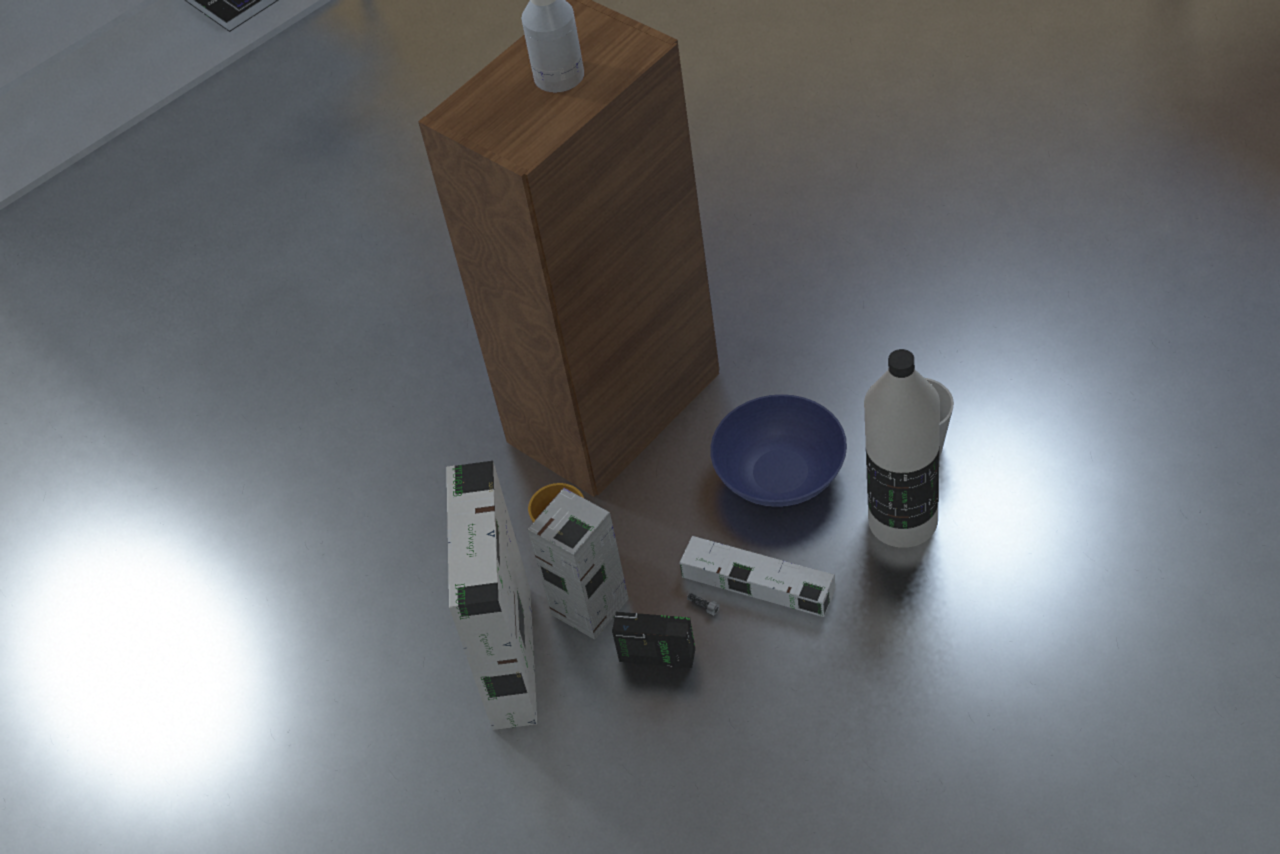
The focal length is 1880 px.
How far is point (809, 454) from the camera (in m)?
2.450
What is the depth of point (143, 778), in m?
2.267
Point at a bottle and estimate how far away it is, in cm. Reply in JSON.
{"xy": [902, 454], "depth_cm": 220.2}
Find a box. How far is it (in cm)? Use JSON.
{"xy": [654, 639], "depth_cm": 223.6}
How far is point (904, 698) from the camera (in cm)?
221.6
